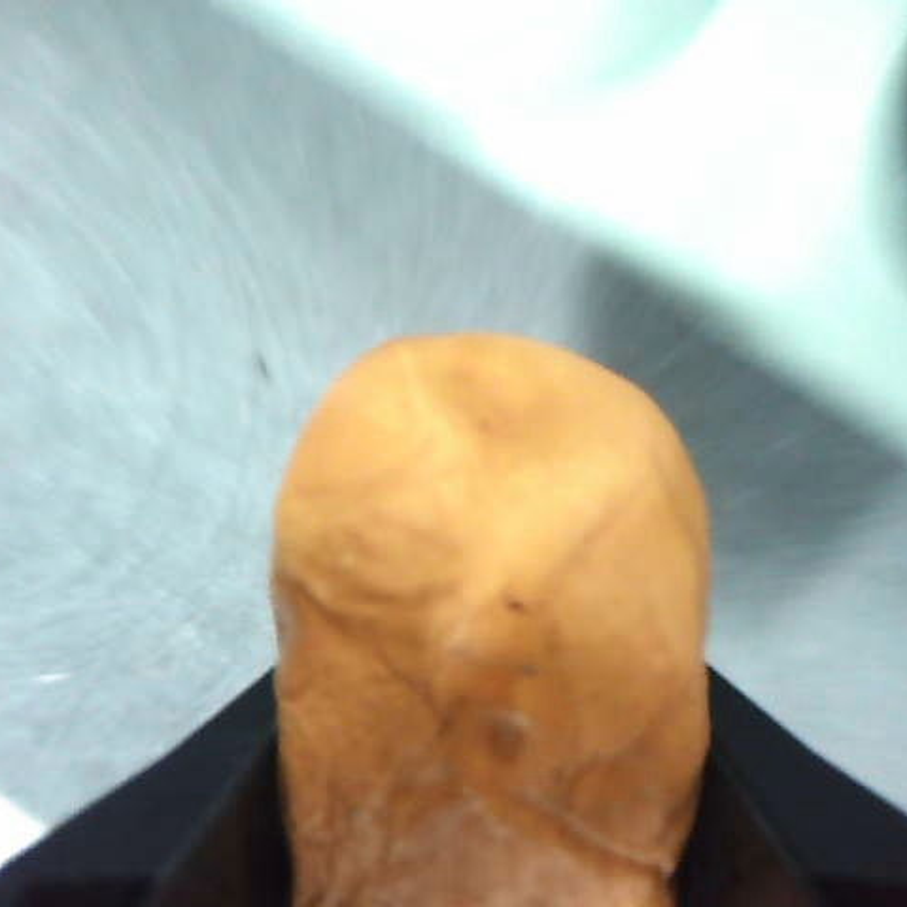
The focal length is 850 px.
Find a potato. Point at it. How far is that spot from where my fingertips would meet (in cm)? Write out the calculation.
Where the fingertips would meet: at (484, 655), depth ≈ 12.3 cm
Potato: at (490, 528), depth ≈ 8.7 cm
Forward = object depth − fingertip depth = 8.7 − 12.3 = -3.6 cm
Right of the fingertips ≈ 0.0 cm
Down from the fingertips ≈ -2.2 cm
Total distance = √(forward² + right² + down²) = √((-3.6)² + 0.0² + (-2.2)²) = 4.2 cm
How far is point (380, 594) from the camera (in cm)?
8.7
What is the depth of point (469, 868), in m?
0.079
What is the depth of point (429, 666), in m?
0.085
